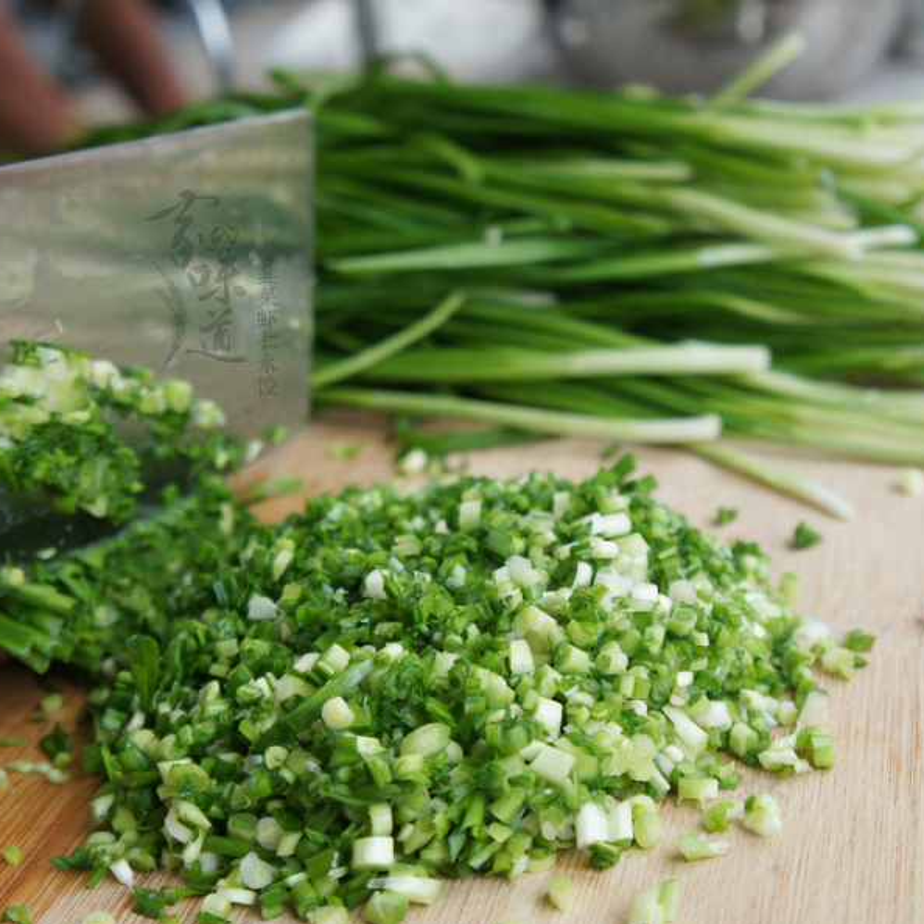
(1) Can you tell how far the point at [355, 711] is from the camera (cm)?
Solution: 21.6 centimetres
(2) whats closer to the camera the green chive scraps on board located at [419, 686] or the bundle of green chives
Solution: the green chive scraps on board
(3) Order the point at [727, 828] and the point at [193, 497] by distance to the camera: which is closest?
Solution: the point at [727, 828]
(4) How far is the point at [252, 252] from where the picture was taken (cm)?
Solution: 29.0 centimetres
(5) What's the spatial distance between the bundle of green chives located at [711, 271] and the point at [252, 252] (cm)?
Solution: 12.6 centimetres
